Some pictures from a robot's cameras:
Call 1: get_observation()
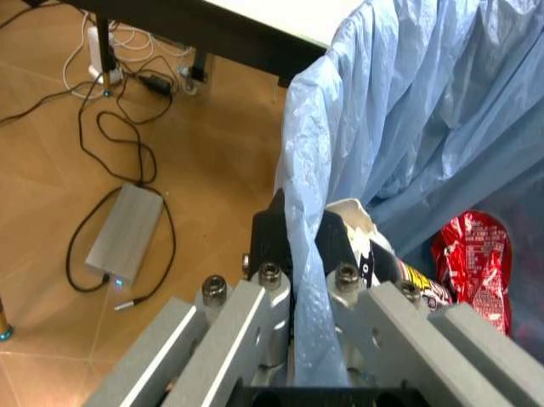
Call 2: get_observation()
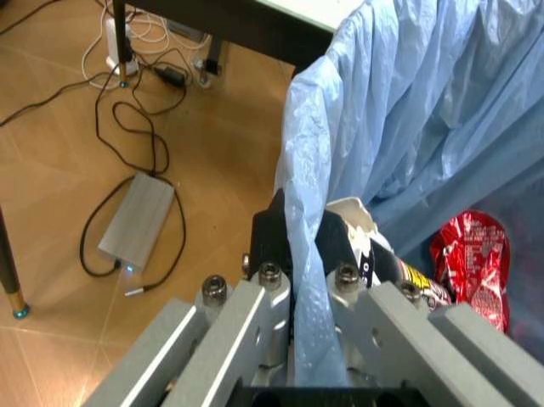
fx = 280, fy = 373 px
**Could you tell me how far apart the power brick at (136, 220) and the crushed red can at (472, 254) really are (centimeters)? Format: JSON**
{"estimate_cm": 87.6}

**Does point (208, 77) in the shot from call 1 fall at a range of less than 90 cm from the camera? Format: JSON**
{"estimate": false}

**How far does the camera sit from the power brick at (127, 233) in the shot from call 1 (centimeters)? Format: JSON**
{"estimate_cm": 84.9}

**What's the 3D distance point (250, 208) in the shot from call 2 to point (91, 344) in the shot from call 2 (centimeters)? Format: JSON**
{"estimate_cm": 58.0}

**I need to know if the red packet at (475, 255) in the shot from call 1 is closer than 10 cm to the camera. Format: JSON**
{"estimate": false}

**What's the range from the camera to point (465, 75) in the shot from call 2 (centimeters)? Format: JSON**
{"estimate_cm": 16.7}

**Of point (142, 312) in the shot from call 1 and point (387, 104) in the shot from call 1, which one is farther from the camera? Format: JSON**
{"estimate": "point (142, 312) in the shot from call 1"}

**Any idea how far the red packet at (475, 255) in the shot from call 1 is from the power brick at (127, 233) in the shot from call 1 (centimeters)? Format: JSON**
{"estimate_cm": 88.3}

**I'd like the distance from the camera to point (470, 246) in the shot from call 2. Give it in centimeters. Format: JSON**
{"estimate_cm": 19.1}

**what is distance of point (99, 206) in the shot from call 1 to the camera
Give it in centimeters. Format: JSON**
{"estimate_cm": 89.6}

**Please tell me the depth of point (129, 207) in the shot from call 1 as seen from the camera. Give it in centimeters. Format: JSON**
{"estimate_cm": 88.8}

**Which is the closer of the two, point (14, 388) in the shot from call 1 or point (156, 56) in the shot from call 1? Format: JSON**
{"estimate": "point (14, 388) in the shot from call 1"}

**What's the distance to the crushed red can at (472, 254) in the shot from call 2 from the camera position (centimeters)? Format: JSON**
{"estimate_cm": 19.0}

